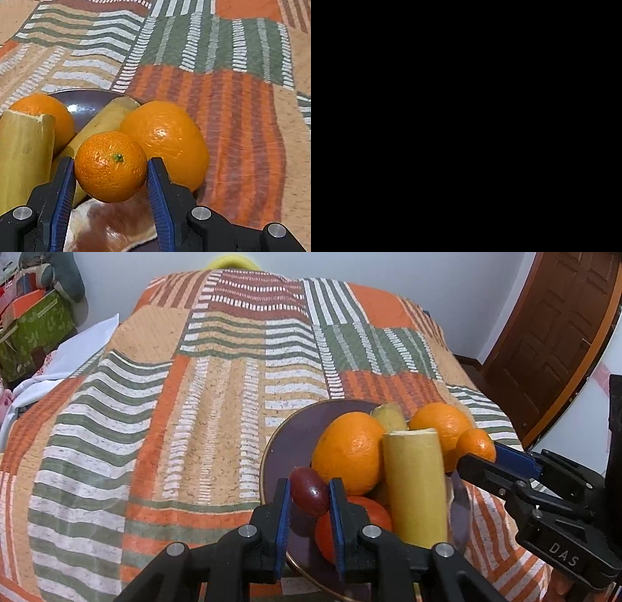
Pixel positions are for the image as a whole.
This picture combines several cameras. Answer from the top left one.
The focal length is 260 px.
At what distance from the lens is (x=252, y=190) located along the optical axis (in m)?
0.19

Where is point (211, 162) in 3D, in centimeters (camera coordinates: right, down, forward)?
(4.7, 3.1, 21.1)

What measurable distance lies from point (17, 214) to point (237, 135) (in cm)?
19.9

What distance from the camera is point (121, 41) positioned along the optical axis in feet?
1.07

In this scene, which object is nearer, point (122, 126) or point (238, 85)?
point (122, 126)

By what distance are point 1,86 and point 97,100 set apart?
139mm

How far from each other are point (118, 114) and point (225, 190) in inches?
4.04

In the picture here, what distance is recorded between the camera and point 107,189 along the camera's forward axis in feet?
0.35

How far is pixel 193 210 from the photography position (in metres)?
0.08

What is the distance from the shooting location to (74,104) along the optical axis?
0.749 feet

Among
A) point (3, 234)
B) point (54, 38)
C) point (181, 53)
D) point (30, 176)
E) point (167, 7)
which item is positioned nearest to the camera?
point (3, 234)

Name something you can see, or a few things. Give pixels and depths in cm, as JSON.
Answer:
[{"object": "mandarin", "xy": [111, 166], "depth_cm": 10.7}]

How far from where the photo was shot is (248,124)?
238 millimetres

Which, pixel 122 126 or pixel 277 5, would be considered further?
pixel 277 5

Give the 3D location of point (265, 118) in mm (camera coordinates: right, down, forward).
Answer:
(113, -6, 246)

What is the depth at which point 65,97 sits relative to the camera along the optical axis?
0.23 m

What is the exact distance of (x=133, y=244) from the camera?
15.4cm
